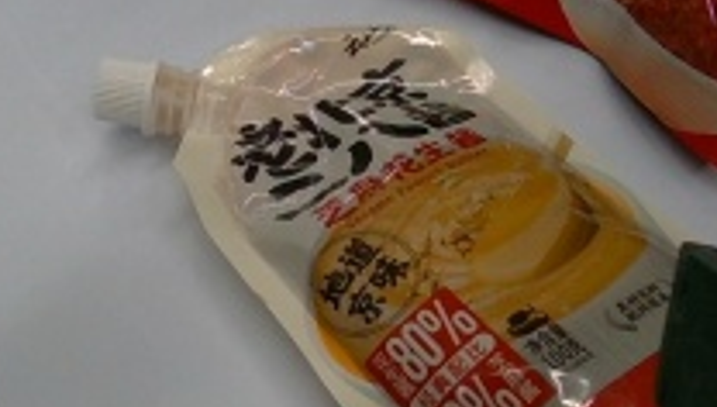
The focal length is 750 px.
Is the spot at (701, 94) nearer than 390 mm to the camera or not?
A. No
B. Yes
B
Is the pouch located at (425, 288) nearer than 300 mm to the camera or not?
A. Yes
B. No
A
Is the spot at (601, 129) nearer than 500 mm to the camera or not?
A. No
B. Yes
B
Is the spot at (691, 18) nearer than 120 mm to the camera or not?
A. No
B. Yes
A
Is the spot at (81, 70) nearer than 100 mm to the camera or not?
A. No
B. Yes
A
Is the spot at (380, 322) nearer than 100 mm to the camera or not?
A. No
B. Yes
A
